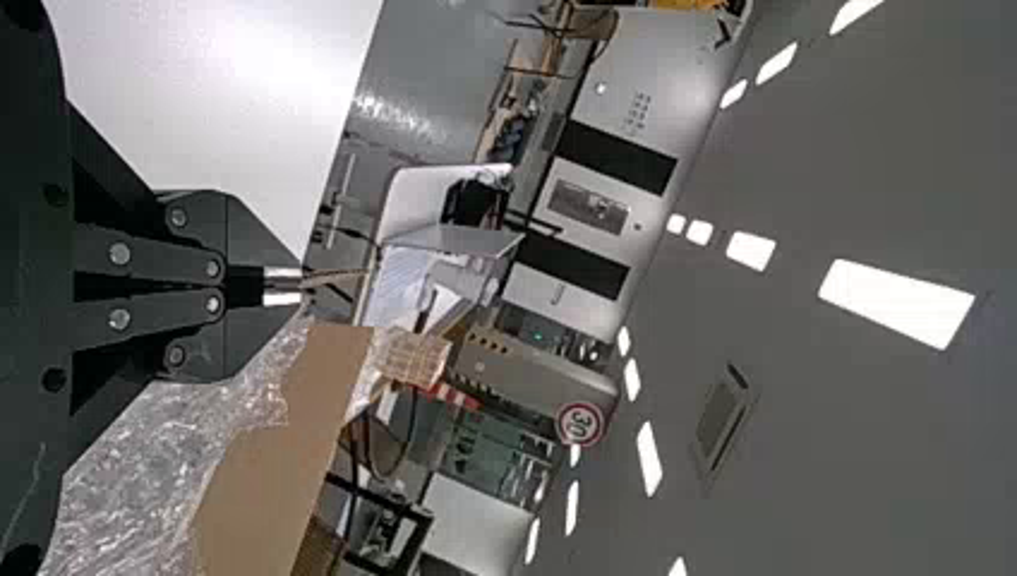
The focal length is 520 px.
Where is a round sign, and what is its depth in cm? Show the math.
Pixel: (581, 416)
Edges: (557, 424), (603, 424)
Size in the image = 603 - 557 = 46 px
Actual size ~ 43.8 cm
Depth = focal length * actual size / size in the image = 520 * 43.8 / 46 = 495.1 cm
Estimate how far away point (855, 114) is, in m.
4.117
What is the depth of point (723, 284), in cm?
558.8
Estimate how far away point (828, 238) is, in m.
3.711
